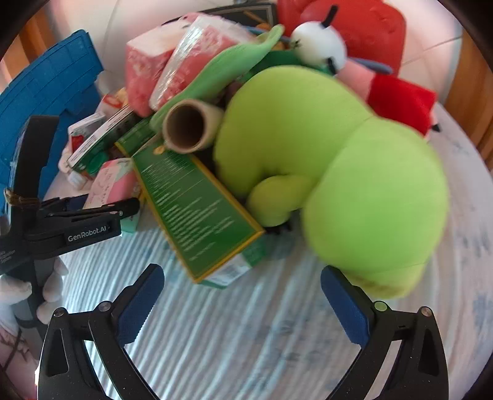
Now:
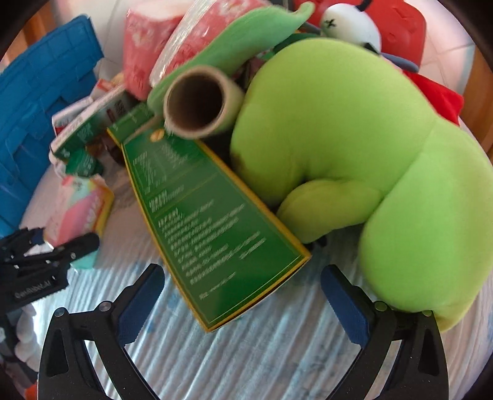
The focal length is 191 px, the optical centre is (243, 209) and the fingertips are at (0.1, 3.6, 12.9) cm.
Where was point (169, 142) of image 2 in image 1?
[169, 155]
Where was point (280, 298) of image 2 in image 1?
[255, 271]
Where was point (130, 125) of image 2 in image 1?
[136, 138]
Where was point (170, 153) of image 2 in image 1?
[170, 163]
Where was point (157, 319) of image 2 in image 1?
[162, 292]
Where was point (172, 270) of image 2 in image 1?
[173, 242]
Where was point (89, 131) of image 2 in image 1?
[102, 147]
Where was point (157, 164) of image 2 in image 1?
[161, 172]
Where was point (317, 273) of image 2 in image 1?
[284, 251]
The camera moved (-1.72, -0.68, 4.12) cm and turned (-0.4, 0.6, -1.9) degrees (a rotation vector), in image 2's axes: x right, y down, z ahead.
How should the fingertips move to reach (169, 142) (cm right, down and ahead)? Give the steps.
Match in image 1: (169, 155)
Lens distortion: too large to triangulate
Depth by eye ≈ 11.8 cm
Right of the camera ≈ -5.0 cm
Down from the camera ≈ -4.6 cm
From the fingertips = (right, down, depth) - fingertips = (-5.0, -4.6, 11.8) - (0.1, 3.6, 12.9) = (-5.1, -8.2, -1.1) cm
Would closing now pinch that exact spot? no
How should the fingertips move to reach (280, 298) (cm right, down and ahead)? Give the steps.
Match in image 1: (255, 271)
Lens distortion: too large to triangulate
Depth by eye ≈ 11.1 cm
Right of the camera ≈ 2.4 cm
Down from the camera ≈ 5.7 cm
From the fingertips = (right, down, depth) - fingertips = (2.4, 5.7, 11.1) - (0.1, 3.6, 12.9) = (2.3, 2.1, -1.8) cm
Would closing now pinch that exact spot? maybe
